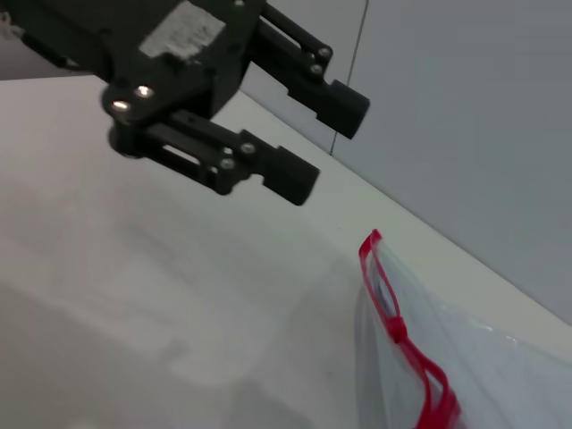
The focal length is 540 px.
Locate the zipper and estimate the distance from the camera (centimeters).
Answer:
[394, 323], 39.9 centimeters

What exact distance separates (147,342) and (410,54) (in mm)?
341

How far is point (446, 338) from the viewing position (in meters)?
0.40

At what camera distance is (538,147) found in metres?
0.43

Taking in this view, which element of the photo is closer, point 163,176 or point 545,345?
point 545,345

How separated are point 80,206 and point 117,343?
15.7 cm

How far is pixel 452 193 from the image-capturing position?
1.642 feet

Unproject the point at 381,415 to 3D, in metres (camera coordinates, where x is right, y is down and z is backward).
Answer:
(0.054, 0.121, -0.332)

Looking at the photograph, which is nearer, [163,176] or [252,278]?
[252,278]

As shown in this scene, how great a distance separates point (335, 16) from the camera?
0.56 m

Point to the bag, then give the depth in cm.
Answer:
(501, 365), 38.8 cm

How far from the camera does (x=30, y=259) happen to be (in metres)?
0.39

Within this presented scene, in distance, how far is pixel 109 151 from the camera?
540 mm

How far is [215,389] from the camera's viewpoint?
326 mm

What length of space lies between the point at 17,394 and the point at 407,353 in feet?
0.80

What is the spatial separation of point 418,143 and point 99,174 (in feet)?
0.98

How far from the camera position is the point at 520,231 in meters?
0.46

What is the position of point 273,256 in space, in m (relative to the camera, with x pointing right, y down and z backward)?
(-0.016, 0.033, -0.444)
